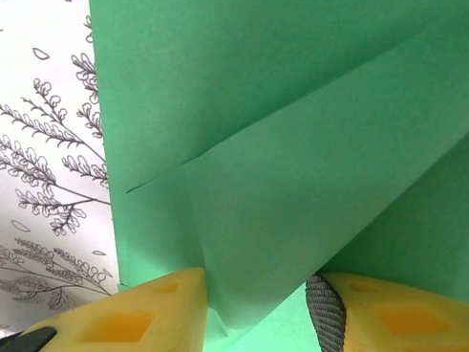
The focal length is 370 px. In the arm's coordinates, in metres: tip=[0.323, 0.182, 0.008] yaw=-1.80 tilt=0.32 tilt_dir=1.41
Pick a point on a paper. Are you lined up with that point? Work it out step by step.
Paper: pixel (288, 102)
Going straight down, the gripper lands at: (267, 282)
Gap right in the picture ≈ 0.005 m
Gap up in the picture ≈ 0.048 m
Picture right, in the arm's axes = (cos(yaw), sin(yaw)) = (cos(-1.80), sin(-1.80)) = (-0.227, -0.974)
Picture up, in the arm's axes = (-sin(yaw), cos(yaw)) = (0.974, -0.227)
Move = gap right × picture right + gap up × picture up = 0.005 × (-0.227, -0.974) + 0.048 × (0.974, -0.227) = (0.046, -0.016) m
Goal = tip + move = (0.323, 0.182) + (0.046, -0.016) = (0.369, 0.166) m
Distance to move = √(0.046² + (-0.016)²) = 0.049 m
Lined up (within 0.02 m)? 0.049 ≥ 0.02, so no
